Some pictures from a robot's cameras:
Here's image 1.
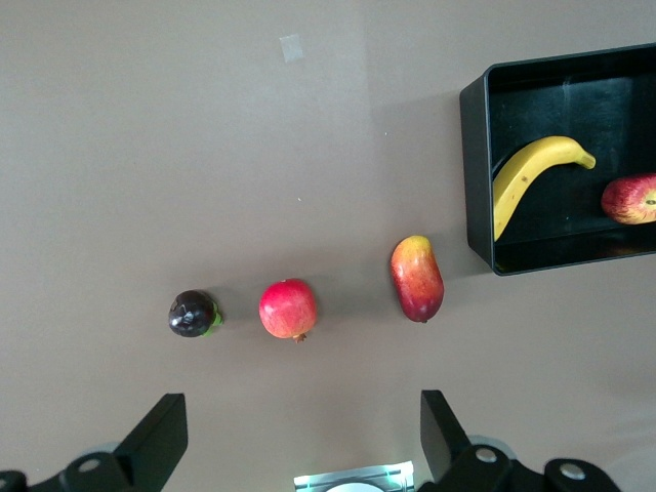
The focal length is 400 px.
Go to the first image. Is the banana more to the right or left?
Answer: right
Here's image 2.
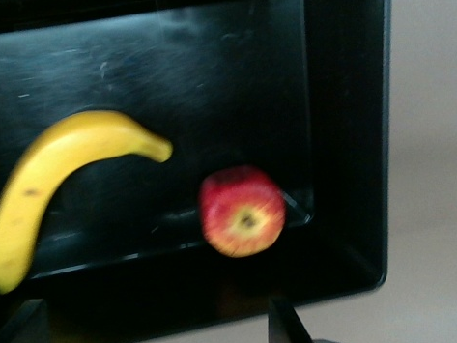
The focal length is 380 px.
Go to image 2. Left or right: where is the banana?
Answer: left
